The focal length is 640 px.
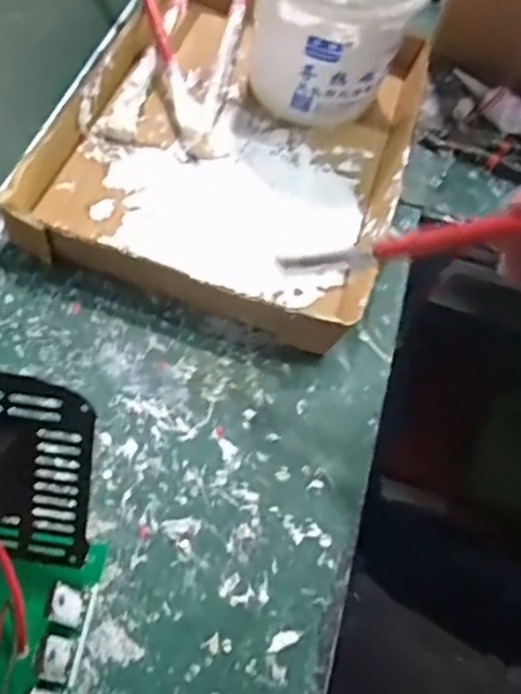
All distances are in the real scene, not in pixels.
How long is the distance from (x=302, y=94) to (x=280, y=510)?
0.985 feet

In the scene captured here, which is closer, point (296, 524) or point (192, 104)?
point (296, 524)

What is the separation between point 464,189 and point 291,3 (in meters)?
0.193

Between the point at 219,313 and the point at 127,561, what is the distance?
0.149 m

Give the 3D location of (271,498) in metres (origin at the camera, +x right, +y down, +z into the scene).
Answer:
(0.005, 0.082, 0.358)

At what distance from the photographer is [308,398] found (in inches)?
15.38

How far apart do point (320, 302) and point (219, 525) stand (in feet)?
0.498

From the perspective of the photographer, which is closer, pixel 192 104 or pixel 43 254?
pixel 43 254

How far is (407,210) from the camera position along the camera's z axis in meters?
0.472

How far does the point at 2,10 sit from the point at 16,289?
1.779 m

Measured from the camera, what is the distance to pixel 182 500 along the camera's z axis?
1.144ft

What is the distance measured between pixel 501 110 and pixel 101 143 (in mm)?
321

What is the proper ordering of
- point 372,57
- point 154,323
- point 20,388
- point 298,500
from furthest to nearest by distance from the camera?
point 372,57 > point 154,323 > point 298,500 > point 20,388

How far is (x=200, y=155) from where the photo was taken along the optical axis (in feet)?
1.525

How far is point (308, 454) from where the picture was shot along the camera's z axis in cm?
37.3

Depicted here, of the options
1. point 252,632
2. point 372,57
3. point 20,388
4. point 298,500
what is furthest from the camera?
point 372,57

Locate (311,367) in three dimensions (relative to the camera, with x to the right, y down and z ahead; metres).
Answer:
(0.031, 0.012, 0.402)

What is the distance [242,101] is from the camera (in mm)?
506

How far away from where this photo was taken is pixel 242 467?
0.363 meters

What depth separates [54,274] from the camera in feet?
1.323

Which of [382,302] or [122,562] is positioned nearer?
[122,562]

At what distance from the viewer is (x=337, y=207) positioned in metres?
0.456

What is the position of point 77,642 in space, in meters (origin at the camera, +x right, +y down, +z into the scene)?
(-0.086, 0.138, 0.306)
